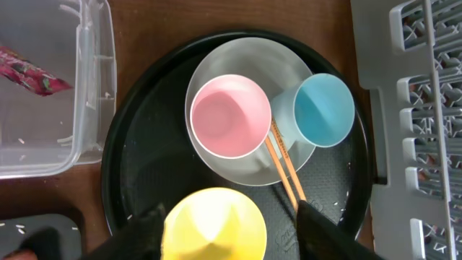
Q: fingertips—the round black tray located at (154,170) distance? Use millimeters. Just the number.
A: 205
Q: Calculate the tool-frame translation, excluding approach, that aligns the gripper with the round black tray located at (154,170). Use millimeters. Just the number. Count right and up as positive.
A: (-91, -93)
